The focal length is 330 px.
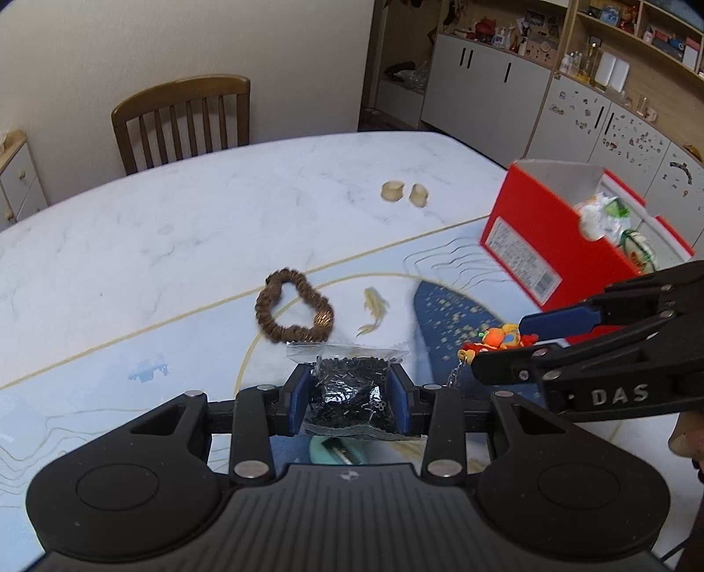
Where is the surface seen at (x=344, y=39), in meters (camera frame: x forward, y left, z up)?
(0.996, 0.019, 0.978)

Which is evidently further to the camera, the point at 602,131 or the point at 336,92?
the point at 602,131

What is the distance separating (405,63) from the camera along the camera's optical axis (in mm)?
2500

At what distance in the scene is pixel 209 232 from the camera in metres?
0.330

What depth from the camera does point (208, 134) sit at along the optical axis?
37.26 inches

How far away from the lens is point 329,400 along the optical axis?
0.139 metres

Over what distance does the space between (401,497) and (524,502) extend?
0.078 ft

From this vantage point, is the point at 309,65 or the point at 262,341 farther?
the point at 309,65

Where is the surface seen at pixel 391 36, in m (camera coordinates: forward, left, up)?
(2.324, -0.386, 2.353)

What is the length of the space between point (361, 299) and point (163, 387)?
18.0 centimetres

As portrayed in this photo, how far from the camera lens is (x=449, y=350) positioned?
10.32 inches

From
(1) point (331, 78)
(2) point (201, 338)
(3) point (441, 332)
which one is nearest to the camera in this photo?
(2) point (201, 338)

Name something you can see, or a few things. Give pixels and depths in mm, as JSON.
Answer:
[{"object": "horse", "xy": [502, 336], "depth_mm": 188}, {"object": "brown scrunchie", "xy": [291, 312], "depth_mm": 271}, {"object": "wooden chair", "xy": [180, 92], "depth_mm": 782}, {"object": "open red box", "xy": [541, 237], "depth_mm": 282}, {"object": "marble-patterned table", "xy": [198, 229], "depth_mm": 332}]

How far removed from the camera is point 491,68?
5.611ft

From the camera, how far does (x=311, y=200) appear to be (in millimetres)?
387

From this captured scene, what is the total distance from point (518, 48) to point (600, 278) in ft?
8.101

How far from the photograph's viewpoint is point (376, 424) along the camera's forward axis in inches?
5.35

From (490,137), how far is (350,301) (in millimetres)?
2272
